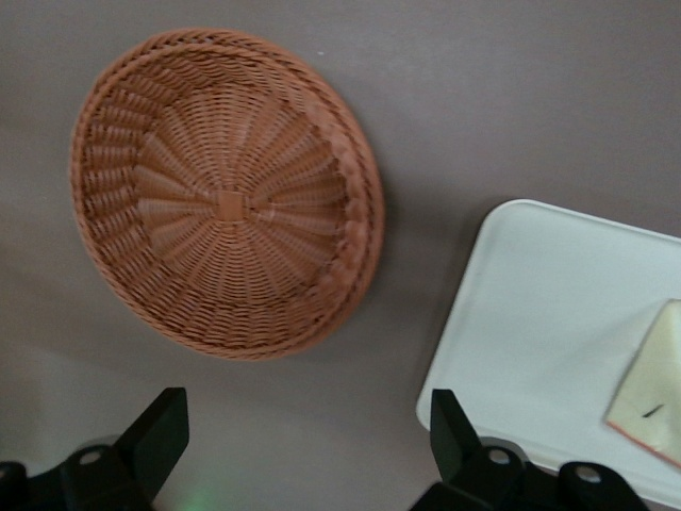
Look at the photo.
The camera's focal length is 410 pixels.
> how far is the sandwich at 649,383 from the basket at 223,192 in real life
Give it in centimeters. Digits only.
45.3
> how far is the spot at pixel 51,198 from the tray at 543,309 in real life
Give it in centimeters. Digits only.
53.0
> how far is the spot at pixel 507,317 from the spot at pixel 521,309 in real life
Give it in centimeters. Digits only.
1.6
